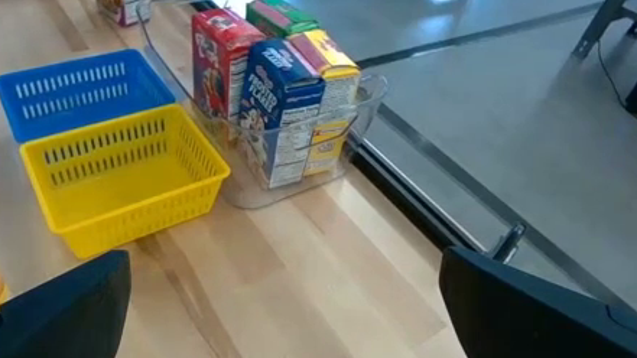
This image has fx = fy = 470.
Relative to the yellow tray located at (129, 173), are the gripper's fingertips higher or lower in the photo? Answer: lower
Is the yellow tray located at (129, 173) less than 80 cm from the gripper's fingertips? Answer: yep
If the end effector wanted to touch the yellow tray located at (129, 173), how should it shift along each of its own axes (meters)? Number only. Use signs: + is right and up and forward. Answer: -0.133, -0.088, 0.349
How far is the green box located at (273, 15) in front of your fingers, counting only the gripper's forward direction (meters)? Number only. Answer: 0.401
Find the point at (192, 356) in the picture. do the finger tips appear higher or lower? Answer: higher
